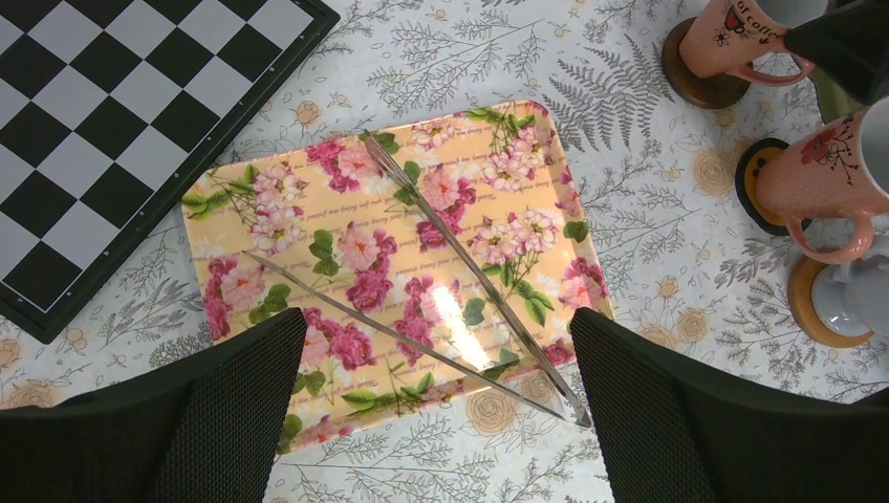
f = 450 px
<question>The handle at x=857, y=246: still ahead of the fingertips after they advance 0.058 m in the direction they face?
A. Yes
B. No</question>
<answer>A</answer>
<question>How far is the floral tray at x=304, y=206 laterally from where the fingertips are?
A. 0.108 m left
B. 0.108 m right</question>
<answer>A</answer>
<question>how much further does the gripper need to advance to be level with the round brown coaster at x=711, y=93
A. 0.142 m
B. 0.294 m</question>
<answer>B</answer>
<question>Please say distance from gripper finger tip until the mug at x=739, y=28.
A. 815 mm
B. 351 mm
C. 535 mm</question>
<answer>B</answer>
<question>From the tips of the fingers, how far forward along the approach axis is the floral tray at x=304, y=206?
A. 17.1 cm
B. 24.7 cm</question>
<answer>A</answer>
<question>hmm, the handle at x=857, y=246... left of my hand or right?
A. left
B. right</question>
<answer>B</answer>
